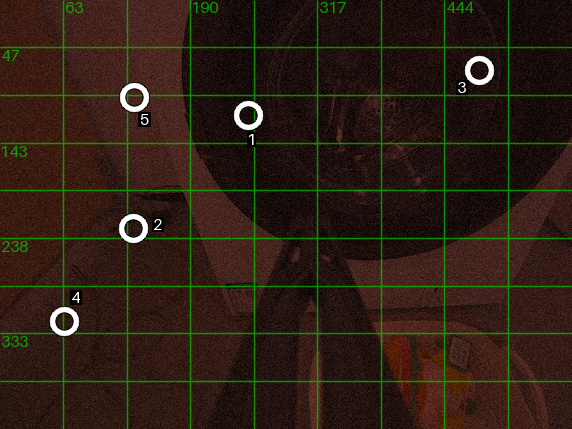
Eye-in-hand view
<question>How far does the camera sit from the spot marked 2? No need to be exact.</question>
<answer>107 cm</answer>
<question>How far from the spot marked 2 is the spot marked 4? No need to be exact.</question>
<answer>37 cm</answer>
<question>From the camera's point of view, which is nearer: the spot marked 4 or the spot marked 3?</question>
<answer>The spot marked 3</answer>
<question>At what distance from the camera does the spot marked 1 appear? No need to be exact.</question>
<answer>39 cm</answer>
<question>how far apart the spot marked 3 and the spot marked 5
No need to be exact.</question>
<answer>93 cm</answer>
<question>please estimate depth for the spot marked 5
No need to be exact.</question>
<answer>92 cm</answer>
